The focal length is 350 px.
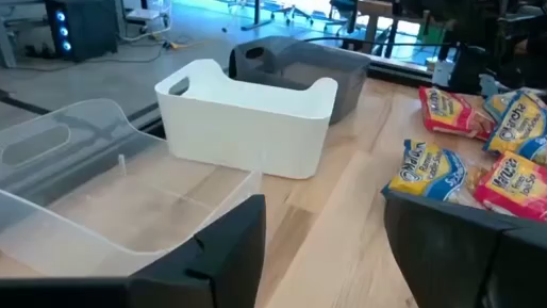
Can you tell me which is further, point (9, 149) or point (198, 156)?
point (198, 156)

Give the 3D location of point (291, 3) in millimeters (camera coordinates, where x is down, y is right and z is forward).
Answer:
(-1616, 193, 3672)

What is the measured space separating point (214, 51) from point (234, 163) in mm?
2957

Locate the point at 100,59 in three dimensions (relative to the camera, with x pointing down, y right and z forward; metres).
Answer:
(-0.837, -1.521, 3.098)

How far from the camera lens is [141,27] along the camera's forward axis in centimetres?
344.2

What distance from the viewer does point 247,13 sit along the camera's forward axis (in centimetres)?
400.7

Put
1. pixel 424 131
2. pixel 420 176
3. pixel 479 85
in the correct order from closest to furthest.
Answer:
pixel 420 176 → pixel 424 131 → pixel 479 85

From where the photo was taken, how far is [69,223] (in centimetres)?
22.9

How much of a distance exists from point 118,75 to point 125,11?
0.934 m

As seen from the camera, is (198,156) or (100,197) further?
(198,156)

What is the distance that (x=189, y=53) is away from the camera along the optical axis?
3.175 meters

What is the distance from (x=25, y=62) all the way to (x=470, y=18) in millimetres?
3370

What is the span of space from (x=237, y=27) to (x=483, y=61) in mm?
3495

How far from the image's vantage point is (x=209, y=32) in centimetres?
363.5

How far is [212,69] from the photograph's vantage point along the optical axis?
48.4 centimetres

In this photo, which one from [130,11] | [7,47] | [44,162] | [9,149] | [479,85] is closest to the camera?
[9,149]

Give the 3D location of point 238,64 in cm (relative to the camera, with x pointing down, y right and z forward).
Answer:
(-14.4, -5.5, 55.8)

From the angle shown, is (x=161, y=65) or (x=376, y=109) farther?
(x=161, y=65)

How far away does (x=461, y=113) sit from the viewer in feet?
1.722

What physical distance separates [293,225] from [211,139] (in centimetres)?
13.6

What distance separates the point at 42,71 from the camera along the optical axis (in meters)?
2.732

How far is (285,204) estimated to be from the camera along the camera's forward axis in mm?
355

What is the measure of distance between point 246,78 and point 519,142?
0.411m
